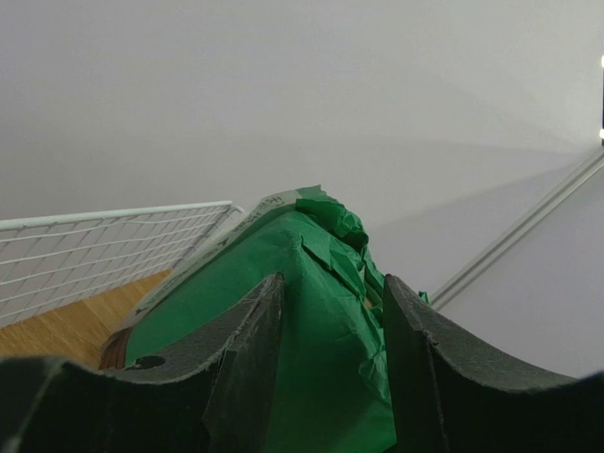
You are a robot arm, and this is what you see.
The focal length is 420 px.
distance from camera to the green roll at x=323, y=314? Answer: 5.5 in
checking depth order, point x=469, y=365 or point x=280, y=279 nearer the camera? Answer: Point x=469, y=365
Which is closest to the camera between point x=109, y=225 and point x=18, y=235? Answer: Point x=18, y=235
